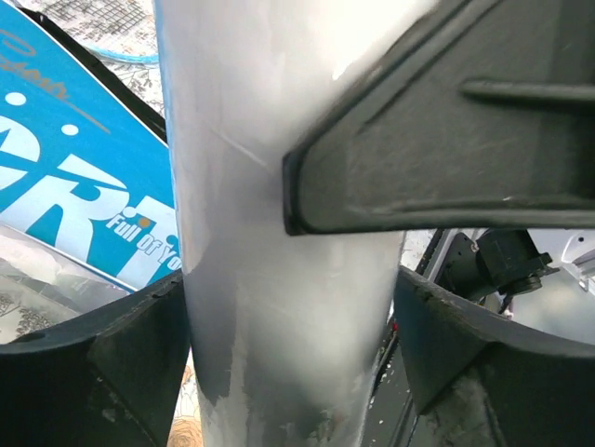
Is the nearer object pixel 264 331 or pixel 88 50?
pixel 264 331

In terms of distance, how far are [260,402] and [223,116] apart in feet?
0.26

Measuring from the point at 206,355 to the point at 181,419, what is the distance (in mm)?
269

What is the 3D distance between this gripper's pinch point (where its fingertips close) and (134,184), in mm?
315

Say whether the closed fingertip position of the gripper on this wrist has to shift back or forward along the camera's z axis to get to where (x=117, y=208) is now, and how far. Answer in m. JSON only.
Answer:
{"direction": "forward", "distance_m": 0.229}

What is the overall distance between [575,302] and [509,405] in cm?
79.7

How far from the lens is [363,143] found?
0.05 m

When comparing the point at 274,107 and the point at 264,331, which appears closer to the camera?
the point at 274,107

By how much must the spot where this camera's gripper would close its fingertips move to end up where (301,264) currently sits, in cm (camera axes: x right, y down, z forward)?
(0.3, -1.1, -6.7)

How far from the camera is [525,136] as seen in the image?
6.3cm

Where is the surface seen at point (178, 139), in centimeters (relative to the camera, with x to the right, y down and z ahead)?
(-2.7, -1.9, 8.0)

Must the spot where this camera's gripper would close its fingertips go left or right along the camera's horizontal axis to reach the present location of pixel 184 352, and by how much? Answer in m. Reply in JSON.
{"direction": "left", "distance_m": 0.040}

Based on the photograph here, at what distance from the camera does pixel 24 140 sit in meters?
0.37

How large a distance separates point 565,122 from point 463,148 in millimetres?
23

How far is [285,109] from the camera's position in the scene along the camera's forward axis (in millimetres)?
67

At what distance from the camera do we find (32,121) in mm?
384

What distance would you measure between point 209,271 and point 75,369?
34mm

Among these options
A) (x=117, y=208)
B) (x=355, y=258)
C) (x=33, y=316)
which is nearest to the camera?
(x=355, y=258)

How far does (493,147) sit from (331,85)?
0.099 feet

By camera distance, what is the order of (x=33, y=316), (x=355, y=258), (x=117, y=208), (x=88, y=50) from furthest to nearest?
(x=88, y=50) → (x=117, y=208) → (x=33, y=316) → (x=355, y=258)

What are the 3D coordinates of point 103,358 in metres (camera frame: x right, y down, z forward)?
(-0.042, 0.028, 0.077)

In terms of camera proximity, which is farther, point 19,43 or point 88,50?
point 88,50

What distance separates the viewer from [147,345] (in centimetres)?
9.9

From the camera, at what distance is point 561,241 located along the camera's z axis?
410mm

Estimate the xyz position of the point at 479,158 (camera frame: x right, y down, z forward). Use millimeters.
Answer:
(31, -12, 61)

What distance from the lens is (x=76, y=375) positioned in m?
0.07

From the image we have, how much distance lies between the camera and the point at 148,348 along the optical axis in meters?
0.10
